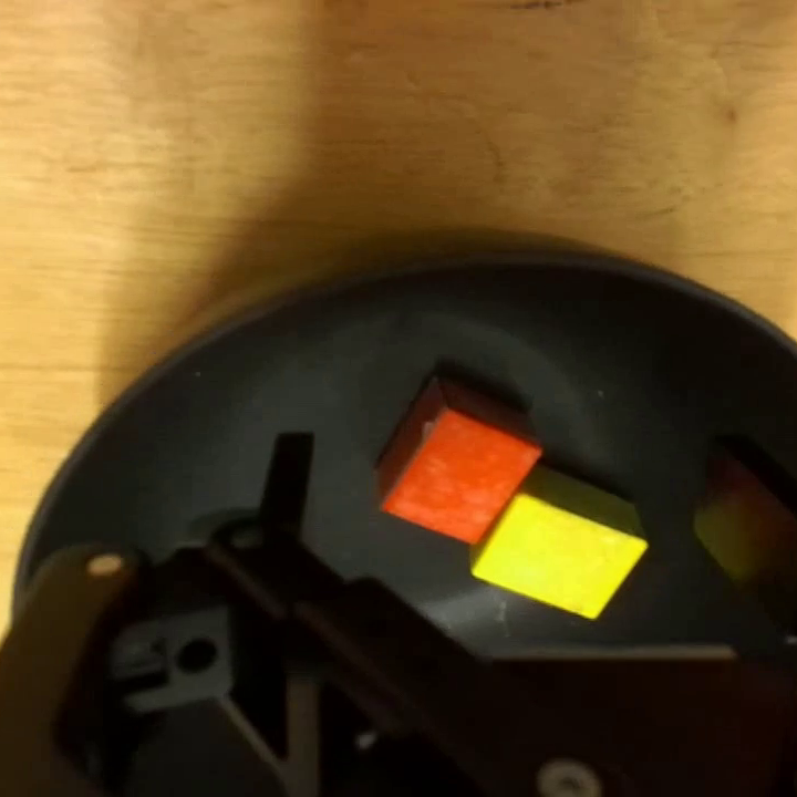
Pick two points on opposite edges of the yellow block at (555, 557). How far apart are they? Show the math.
Physical span ≈ 3.3 cm
Edge pixels: (538, 600), (586, 483)
Span in pixels = √((586 − 538)² + (600 − 483)²) = 126 px
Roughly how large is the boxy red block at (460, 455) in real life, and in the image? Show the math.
Physical span ≈ 3.5 cm
Edge pixels: (423, 526), (491, 400)
Span in pixels = √((491 − 423)² + (526 − 400)²) = 143 px
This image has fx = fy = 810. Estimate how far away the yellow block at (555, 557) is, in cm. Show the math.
Depth = focal length × physical span / span in pixels = 810 × 3.3 / 126 = 21.2 cm
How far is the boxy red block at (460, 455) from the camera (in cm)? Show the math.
Depth = focal length × physical span / span in pixels = 810 × 3.5 / 143 = 19.8 cm
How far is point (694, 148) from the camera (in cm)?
18.1
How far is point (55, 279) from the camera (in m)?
0.184
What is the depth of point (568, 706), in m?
0.087
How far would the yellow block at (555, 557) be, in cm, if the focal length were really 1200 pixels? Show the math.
Depth = focal length × physical span / span in pixels = 1200 × 3.3 / 126 = 31.4 cm
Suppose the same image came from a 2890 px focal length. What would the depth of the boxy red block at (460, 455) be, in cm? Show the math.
Depth = focal length × physical span / span in pixels = 2890 × 3.5 / 143 = 70.7 cm
